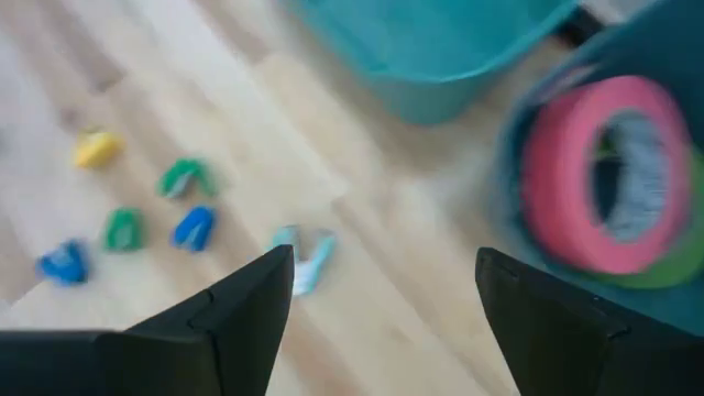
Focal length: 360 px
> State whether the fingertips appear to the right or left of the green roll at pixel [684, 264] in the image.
left
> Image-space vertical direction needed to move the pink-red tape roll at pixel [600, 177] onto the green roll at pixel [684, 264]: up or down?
down
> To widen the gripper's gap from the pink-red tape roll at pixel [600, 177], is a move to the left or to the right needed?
left
